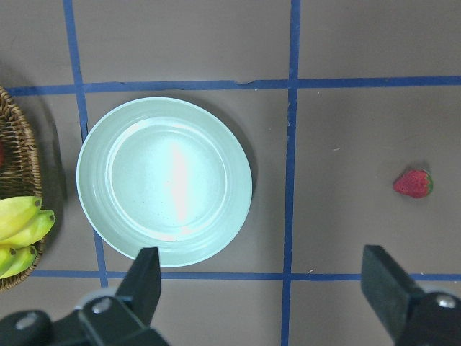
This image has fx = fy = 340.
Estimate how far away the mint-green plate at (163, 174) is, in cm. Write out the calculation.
Physical size ≈ 19.8 cm
Edge pixels: (78, 158), (249, 204)
Apparent size = √((249 − 78)² + (204 − 158)²) = 177 px
Distance = focal length × physical size ÷ apparent size = 340 × 19.8 ÷ 177 = 38.0 cm
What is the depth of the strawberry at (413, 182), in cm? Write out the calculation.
Physical size ≈ 2.9 cm
Edge pixels: (413, 170), (413, 197)
Apparent size = 197 − 170 = 27 px
Distance = focal length × physical size ÷ apparent size = 340 × 2.9 ÷ 27 = 36.5 cm
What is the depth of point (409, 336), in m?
0.08
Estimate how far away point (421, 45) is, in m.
0.35
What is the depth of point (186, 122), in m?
0.37
